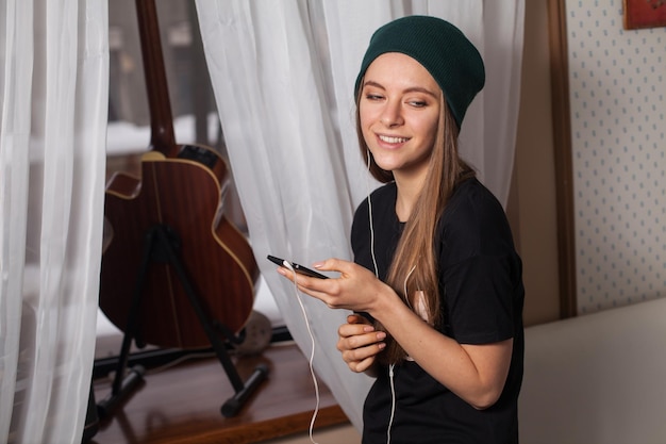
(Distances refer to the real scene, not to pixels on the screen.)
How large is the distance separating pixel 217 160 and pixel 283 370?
57 cm

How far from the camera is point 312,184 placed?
1616 millimetres

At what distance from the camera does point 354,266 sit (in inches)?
45.0

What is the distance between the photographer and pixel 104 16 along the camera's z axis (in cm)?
143

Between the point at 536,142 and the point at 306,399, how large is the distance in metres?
0.82

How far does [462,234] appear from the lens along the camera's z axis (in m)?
1.13

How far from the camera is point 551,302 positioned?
2.03 metres

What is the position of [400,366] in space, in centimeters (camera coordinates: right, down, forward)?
(11, 23, 128)

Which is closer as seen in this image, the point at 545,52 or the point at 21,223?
the point at 21,223

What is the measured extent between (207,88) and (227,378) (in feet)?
2.53

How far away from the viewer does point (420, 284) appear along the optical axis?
1191 millimetres

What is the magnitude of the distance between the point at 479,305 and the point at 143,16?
118cm

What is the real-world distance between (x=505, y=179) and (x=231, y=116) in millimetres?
641

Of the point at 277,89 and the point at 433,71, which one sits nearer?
the point at 433,71

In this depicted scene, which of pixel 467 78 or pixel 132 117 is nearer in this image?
pixel 467 78

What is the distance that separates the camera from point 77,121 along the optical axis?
57.4 inches

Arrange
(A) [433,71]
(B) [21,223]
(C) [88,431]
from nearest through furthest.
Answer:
(A) [433,71] < (B) [21,223] < (C) [88,431]

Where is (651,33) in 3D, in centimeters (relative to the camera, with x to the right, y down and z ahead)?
(77, -45, 198)

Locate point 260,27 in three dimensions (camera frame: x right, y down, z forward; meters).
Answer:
(-0.14, -0.37, 1.57)

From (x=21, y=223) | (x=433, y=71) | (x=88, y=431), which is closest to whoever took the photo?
(x=433, y=71)

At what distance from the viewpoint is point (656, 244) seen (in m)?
2.07

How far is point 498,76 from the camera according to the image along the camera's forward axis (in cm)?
179

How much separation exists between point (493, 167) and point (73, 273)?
92 cm
